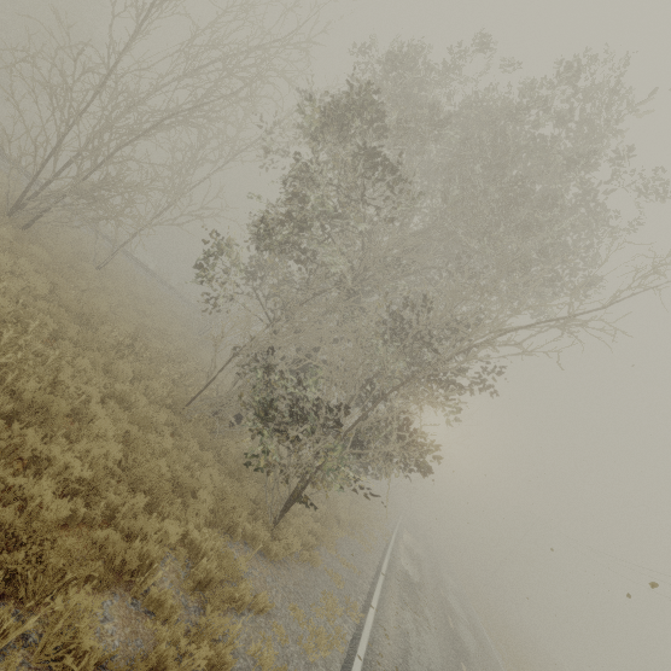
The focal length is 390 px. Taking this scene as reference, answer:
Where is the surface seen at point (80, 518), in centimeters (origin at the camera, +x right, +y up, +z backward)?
(-349, -250, -527)

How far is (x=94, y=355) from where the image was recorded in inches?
358

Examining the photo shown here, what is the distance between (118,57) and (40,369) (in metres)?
11.4

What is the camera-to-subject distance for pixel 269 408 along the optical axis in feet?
33.3

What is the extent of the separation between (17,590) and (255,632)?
12.5ft

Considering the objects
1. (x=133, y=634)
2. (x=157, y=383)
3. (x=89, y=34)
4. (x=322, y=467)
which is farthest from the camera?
(x=89, y=34)

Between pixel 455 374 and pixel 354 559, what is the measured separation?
8.30 metres

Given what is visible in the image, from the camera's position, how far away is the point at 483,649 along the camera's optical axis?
59.6 feet

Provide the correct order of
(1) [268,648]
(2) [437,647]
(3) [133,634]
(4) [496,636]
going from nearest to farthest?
(3) [133,634] → (1) [268,648] → (2) [437,647] → (4) [496,636]

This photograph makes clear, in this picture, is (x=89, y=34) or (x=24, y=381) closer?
(x=24, y=381)

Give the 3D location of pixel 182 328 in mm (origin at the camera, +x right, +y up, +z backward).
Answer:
(-10042, 446, -25413)

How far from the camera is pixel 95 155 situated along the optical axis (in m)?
14.2

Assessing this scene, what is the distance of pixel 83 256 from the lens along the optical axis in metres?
18.0

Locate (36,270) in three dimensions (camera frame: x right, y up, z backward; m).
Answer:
(-9.37, 2.03, -12.11)

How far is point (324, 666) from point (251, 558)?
2355 mm

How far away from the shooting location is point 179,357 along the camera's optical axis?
16028 millimetres

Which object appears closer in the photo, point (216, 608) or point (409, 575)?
point (216, 608)

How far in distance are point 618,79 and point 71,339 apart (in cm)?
1691

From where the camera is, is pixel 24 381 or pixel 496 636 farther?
pixel 496 636

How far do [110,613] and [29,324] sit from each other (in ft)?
20.7

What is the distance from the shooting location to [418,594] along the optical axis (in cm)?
1668

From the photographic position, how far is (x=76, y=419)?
7.40 m
